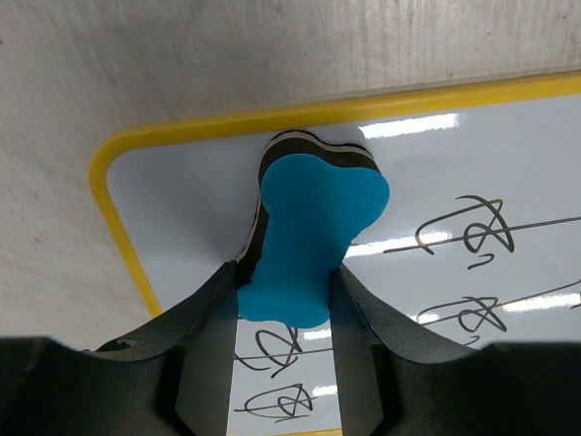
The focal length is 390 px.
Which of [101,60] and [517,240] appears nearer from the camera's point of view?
[101,60]

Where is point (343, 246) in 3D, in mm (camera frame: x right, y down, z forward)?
(18, 9, 129)

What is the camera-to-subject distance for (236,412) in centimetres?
23.5

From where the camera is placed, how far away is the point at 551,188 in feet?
0.491

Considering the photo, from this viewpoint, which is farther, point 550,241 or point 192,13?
point 550,241

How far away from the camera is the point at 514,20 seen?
11.6cm

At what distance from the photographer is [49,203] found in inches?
5.60

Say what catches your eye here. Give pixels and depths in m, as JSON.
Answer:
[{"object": "eraser", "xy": [317, 228], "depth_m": 0.124}, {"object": "whiteboard", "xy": [188, 193], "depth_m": 0.143}]

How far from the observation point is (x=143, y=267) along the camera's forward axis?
0.162 m

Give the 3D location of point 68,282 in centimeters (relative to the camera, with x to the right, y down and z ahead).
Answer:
(-9.6, 2.8, 16.6)

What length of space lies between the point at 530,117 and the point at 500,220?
0.043 metres

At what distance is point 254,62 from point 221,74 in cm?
1.1

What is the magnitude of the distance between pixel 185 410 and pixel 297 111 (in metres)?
0.093

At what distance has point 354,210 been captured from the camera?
12.1 centimetres

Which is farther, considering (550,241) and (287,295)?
(550,241)

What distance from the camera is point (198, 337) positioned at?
0.258 ft

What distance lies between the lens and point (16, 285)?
0.541ft
